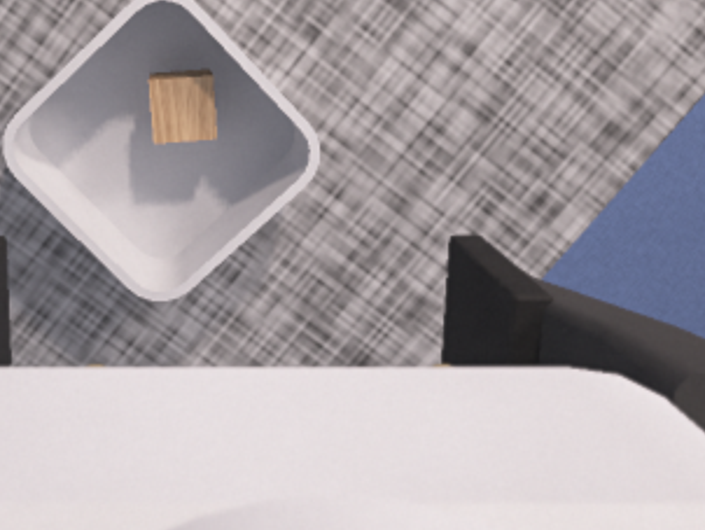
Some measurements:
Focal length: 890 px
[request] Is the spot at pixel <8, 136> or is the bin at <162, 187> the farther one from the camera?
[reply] bin at <162, 187>
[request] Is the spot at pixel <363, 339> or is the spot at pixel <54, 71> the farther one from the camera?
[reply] spot at pixel <363, 339>
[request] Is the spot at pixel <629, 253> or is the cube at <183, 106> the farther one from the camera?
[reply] spot at pixel <629, 253>
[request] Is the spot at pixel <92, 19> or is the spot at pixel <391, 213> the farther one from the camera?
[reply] spot at pixel <391, 213>
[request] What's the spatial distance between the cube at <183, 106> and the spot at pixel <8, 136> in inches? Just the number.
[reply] 3.3
